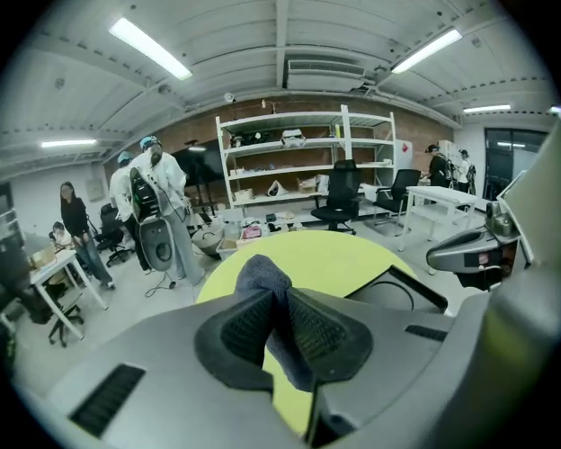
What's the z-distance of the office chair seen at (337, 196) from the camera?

1940mm.

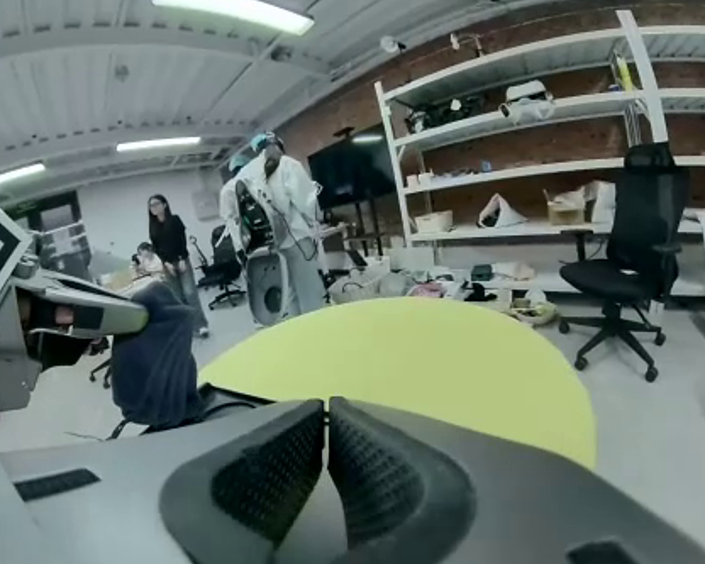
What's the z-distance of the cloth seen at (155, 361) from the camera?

192mm.

